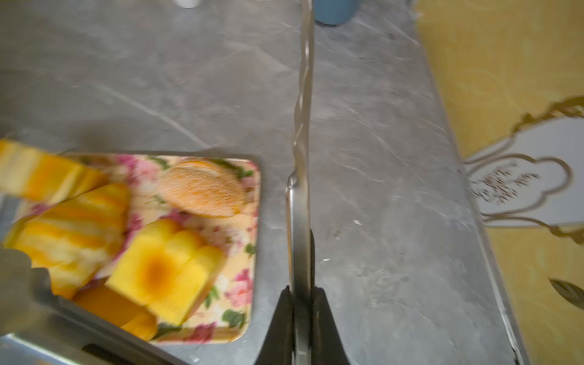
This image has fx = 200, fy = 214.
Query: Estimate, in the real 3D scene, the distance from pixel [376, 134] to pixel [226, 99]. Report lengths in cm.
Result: 26.3 cm.
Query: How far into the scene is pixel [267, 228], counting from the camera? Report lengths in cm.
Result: 29.6 cm.
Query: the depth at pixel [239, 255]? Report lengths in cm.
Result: 28.1 cm.
